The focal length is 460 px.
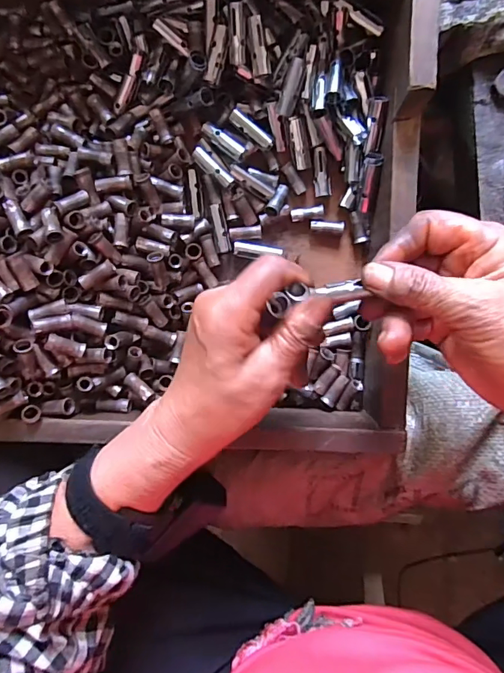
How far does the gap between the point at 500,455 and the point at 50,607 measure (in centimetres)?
31.3

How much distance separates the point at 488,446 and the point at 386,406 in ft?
0.308

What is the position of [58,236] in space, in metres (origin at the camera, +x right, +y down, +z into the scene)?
(-0.126, -0.066, 0.288)

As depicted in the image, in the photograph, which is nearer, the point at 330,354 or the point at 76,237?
the point at 76,237

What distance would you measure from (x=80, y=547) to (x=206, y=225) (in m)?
0.227

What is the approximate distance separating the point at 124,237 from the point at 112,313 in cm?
5.5

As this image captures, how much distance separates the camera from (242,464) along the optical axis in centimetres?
38.7

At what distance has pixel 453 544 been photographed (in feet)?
2.541

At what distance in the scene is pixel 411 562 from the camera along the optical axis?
78.6 cm

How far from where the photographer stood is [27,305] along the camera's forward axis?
0.298 metres

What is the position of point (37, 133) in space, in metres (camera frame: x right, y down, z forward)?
(-0.157, -0.148, 0.316)

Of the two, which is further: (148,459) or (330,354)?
(330,354)

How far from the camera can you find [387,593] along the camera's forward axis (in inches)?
30.75

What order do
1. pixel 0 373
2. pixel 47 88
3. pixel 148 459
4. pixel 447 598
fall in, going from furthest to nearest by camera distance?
pixel 447 598, pixel 47 88, pixel 0 373, pixel 148 459

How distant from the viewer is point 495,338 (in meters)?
0.223

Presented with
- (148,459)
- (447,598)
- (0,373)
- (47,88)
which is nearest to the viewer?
(148,459)

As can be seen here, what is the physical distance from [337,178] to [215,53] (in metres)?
0.124

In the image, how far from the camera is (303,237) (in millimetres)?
355

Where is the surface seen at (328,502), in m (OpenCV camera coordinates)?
(0.062, 0.134, 0.392)

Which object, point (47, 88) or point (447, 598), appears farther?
point (447, 598)

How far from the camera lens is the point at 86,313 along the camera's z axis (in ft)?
1.024

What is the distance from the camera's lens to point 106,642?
0.999ft

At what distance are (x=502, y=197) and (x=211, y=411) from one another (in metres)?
0.240
